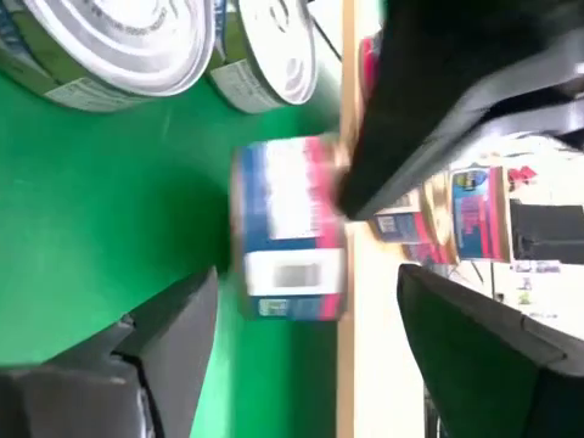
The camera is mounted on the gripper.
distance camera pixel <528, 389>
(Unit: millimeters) It's roughly 62 mm from the lens.
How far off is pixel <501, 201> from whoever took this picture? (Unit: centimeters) About 32.9 cm.
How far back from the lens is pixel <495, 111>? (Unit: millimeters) It's 133 mm away.
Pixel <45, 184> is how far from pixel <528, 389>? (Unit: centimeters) Looks like 13.9 cm.
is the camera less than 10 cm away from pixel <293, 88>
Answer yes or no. No.
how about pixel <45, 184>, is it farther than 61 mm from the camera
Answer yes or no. Yes.
